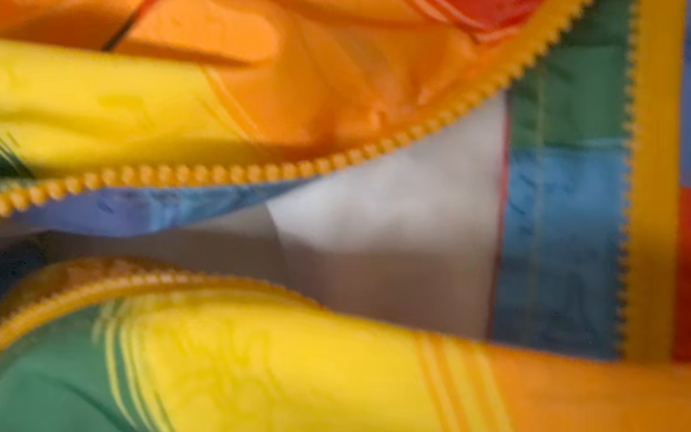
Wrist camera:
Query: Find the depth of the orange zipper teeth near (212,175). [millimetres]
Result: 120 mm
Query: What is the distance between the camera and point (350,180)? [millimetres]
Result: 146 mm
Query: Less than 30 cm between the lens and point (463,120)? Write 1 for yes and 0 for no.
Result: 1
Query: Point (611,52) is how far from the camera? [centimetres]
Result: 13.5 cm
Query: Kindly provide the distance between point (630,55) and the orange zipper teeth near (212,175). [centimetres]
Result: 9.2 cm
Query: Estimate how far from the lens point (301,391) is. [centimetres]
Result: 9.0 cm
